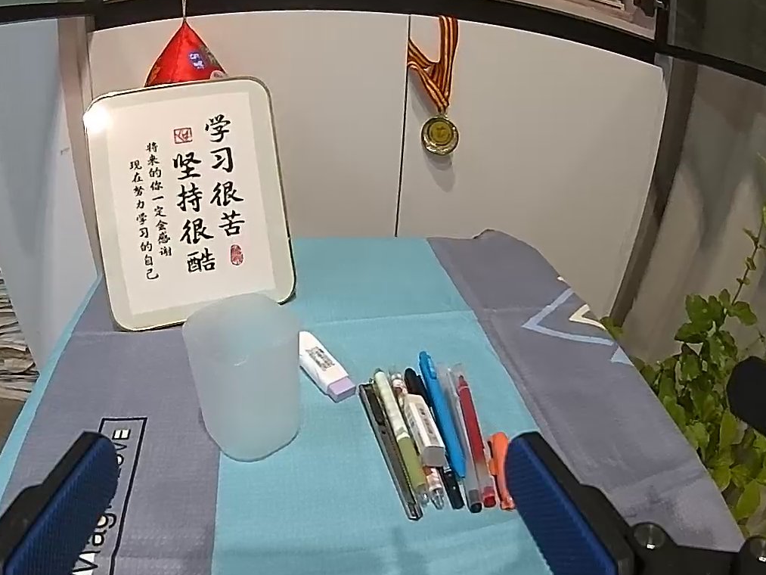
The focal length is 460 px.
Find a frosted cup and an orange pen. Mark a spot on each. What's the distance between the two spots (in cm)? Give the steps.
Frosted cup: pixel (240, 340), depth ≈ 31.9 cm
Orange pen: pixel (493, 443), depth ≈ 32.1 cm
Gap across the image ≈ 20.2 cm
Depth gap = 32.1 − 31.9 = 0.2 cm
Straight-line distance = √(gap across the image² + depth gap²) = √(20.2² + 0.2²) = 20.2 cm
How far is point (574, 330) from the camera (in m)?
0.447
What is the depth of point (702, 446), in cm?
47.8
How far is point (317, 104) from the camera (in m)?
0.686
